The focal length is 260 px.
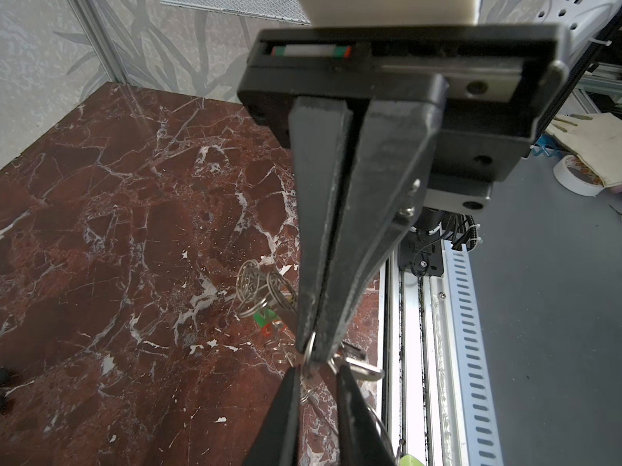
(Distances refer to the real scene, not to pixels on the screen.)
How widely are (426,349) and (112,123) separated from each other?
740 millimetres

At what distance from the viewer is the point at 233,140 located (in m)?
0.574

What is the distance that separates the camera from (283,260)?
0.421 meters

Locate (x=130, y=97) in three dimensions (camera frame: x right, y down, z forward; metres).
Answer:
(-0.433, -0.305, 0.641)

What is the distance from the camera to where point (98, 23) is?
0.620 meters

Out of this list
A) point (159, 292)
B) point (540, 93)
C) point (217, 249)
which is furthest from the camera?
point (217, 249)

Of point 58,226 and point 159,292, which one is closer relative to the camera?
point 159,292

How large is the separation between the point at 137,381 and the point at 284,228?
0.274 m

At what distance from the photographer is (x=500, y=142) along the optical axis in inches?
3.30

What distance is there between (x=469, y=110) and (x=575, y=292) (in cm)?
50.6

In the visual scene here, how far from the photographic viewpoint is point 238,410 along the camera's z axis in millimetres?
311

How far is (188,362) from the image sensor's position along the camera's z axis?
1.105 feet

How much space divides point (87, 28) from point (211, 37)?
287mm

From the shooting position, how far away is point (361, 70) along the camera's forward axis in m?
0.080

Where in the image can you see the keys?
(266,294)

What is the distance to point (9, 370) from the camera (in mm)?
324

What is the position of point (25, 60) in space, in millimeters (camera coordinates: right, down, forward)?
(-557, -315, 526)

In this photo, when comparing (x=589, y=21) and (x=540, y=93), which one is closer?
(x=540, y=93)
